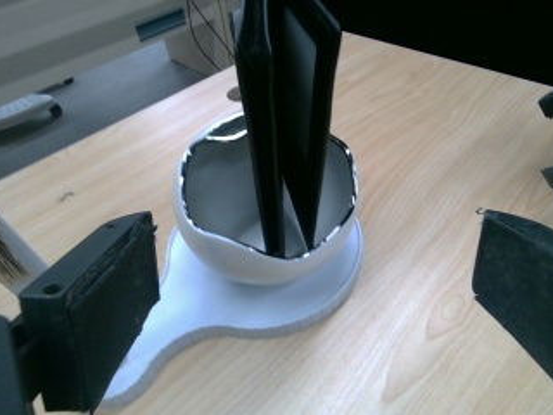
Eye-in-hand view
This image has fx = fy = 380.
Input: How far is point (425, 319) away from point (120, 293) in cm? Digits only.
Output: 25.1
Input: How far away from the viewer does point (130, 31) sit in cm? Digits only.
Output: 133.6
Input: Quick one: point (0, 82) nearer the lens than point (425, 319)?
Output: No.
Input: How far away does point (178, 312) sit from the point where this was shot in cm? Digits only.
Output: 28.3
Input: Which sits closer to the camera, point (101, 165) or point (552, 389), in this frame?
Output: point (552, 389)
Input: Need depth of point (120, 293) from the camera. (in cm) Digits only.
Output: 7.7
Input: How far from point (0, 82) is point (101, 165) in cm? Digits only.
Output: 102.0
